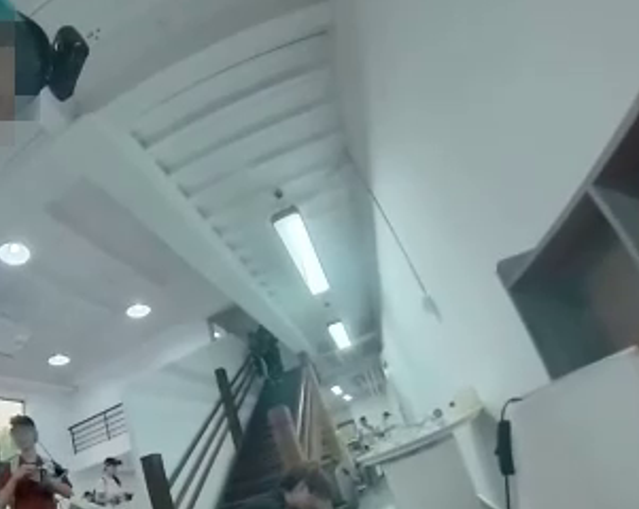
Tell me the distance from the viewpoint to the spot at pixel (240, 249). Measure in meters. 2.847 meters from the camera.
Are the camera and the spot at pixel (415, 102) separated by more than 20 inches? Yep
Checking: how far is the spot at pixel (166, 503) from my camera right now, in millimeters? 2047 millimeters, roughly.
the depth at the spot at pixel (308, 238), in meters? Roughly 2.486 meters.
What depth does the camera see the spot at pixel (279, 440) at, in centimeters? I'd estimate 219.2 centimeters.
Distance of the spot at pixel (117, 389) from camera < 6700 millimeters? Yep
